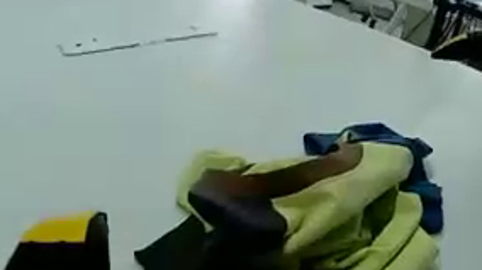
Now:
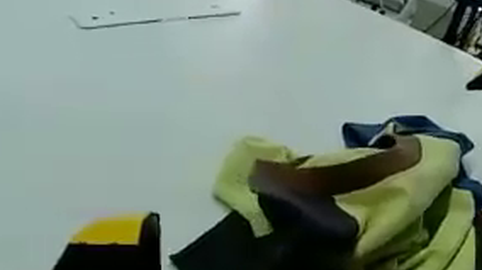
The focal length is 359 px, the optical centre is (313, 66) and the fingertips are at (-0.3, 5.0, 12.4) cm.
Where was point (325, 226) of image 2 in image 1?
[248, 226]
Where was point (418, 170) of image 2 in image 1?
[353, 175]
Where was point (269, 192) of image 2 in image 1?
[206, 197]
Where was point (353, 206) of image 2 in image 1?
[288, 208]
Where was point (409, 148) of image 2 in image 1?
[349, 154]
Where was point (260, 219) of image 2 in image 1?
[204, 220]
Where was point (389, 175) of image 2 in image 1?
[320, 180]
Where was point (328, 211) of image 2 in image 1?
[259, 213]
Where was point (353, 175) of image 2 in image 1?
[289, 180]
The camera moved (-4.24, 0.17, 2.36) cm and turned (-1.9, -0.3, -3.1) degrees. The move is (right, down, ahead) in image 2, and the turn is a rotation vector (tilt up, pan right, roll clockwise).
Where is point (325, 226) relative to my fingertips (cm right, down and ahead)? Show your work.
In image 1: (248, 226)
Lens distortion: too large to triangulate
Depth by eye ≈ 15.3 cm
Right of the camera ≈ 0.5 cm
Down from the camera ≈ 7.4 cm
Offset = (right, down, depth) - fingertips = (0.5, 7.4, 15.3) - (-0.3, 5.0, 12.4) = (0.8, 2.4, 2.9) cm
Between the fingers? no
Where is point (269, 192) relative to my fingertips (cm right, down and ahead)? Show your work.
In image 1: (206, 197)
Lens distortion: too large to triangulate
Depth by eye ≈ 16.3 cm
Right of the camera ≈ -2.1 cm
Down from the camera ≈ 6.0 cm
Offset = (right, down, depth) - fingertips = (-2.1, 6.0, 16.3) - (-0.3, 5.0, 12.4) = (-1.8, 1.0, 3.9) cm
Between the fingers? no
